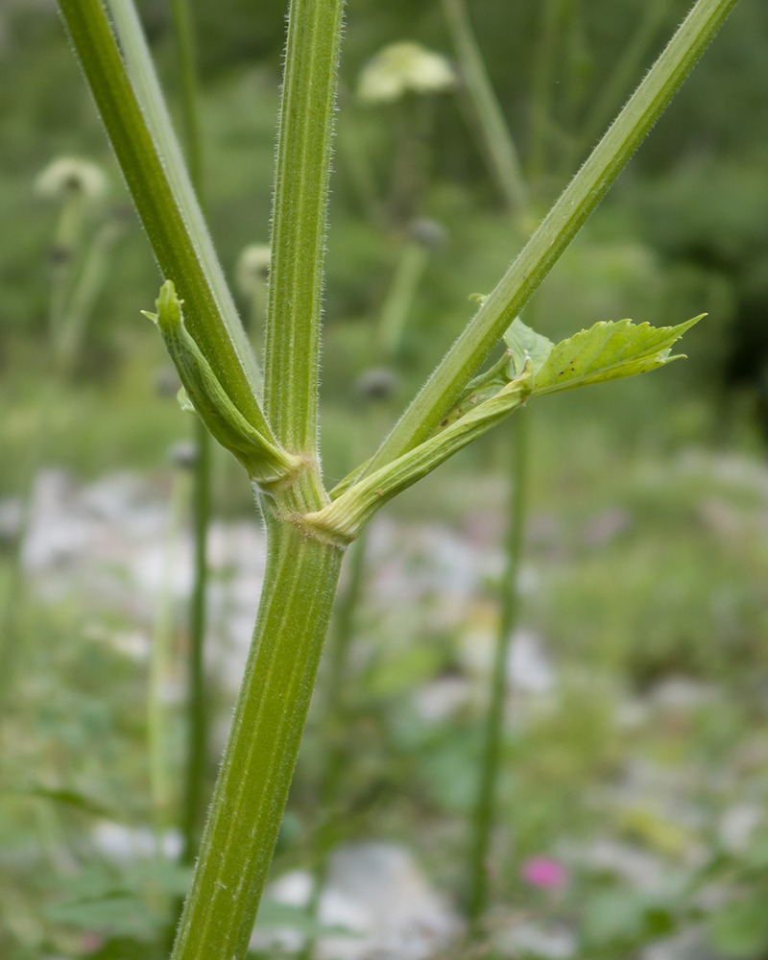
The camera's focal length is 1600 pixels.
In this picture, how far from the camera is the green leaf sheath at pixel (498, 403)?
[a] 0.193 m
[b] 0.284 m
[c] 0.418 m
[a]
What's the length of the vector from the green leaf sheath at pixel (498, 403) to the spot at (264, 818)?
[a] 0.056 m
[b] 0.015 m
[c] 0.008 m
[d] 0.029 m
[a]
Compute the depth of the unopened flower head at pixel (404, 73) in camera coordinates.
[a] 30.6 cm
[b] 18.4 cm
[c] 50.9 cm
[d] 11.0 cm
[c]
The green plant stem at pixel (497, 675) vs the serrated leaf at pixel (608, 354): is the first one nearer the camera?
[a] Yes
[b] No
[b]
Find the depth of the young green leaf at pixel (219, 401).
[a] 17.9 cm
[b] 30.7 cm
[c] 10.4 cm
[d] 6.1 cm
[a]
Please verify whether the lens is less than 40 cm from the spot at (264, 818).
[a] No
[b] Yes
[b]
